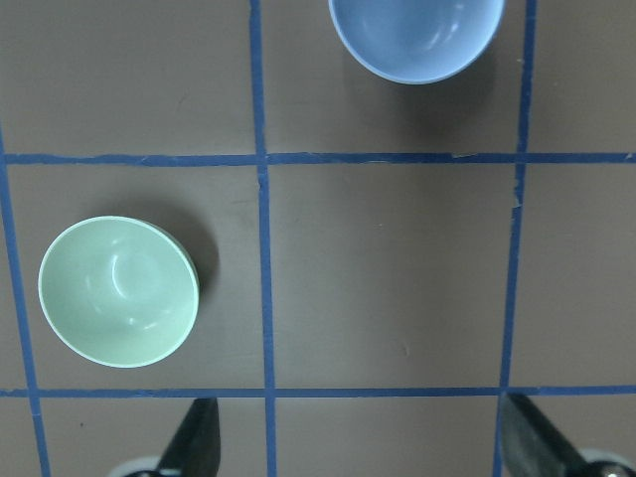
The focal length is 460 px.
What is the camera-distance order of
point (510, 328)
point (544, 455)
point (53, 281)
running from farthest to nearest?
point (510, 328), point (53, 281), point (544, 455)

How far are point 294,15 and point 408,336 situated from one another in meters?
0.318

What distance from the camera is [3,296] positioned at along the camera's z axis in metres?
0.449

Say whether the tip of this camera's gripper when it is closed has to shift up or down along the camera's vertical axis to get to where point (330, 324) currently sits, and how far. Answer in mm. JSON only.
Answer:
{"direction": "down", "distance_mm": 26}

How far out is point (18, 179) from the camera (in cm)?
42.5

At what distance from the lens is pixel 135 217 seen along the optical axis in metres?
0.434

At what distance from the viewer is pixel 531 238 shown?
0.442 metres

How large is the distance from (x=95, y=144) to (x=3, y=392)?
10.84 inches

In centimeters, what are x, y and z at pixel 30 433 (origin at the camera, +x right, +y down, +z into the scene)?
(-30.4, 20.3, 48.0)

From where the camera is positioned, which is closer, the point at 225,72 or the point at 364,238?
the point at 225,72

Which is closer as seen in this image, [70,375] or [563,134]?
[563,134]

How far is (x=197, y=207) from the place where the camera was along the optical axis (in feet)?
1.419

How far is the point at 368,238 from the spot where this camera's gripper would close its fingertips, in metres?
0.288

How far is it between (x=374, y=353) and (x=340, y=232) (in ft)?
0.425

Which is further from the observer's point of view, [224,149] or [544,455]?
[224,149]

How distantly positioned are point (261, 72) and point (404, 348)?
0.976 ft

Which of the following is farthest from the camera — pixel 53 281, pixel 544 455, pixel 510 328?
pixel 510 328

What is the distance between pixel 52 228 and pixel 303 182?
0.793ft

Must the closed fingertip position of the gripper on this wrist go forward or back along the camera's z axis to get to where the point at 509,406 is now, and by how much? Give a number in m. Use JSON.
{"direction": "back", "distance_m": 0.023}

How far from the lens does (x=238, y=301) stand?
1.484 feet

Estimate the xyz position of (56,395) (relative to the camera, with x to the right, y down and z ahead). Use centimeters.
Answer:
(-27.1, 15.9, 47.1)

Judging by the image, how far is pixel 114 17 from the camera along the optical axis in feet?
1.305

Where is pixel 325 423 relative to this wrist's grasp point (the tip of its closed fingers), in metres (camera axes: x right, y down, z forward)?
(-0.007, 0.134, 0.320)

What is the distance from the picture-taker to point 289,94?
1.352ft

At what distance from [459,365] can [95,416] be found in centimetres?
37.8

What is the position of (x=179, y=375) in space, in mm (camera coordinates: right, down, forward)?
(-143, 137, 467)

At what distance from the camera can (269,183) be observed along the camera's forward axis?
42.9 cm
